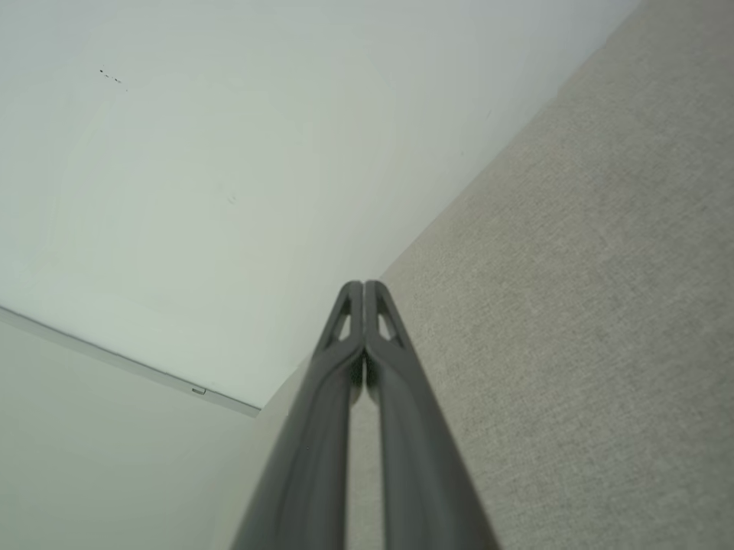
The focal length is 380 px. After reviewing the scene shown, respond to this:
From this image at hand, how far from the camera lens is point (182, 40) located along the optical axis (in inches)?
20.81

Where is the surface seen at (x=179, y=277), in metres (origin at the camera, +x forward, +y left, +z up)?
(0.817, 0.417, -0.005)

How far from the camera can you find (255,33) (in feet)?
1.709

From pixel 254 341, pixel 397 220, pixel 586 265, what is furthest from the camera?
pixel 254 341

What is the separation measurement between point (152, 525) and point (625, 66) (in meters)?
1.183

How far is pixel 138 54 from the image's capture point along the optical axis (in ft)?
1.777

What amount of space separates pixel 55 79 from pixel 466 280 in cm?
70.8

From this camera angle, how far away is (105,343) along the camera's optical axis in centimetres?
98.1

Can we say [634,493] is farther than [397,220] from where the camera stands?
No

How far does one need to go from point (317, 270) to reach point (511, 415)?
23.35 inches

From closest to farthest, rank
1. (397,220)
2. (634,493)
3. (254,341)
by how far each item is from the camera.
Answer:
(634,493), (397,220), (254,341)

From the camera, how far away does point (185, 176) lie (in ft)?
2.180

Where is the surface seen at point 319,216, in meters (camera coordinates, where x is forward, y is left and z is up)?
(0.697, 0.088, 0.111)

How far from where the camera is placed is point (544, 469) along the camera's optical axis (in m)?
0.193

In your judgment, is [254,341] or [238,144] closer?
[238,144]

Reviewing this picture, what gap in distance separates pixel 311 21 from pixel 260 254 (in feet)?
1.402

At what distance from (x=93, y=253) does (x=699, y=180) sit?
971 millimetres

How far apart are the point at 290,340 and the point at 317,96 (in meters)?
0.576

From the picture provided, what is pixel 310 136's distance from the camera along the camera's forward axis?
60.8 centimetres

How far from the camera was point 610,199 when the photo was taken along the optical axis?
0.236 metres

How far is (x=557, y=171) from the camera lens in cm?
29.5

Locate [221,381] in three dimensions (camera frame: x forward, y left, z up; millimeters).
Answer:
(1063, 419, -306)

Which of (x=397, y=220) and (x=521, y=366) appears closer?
(x=521, y=366)
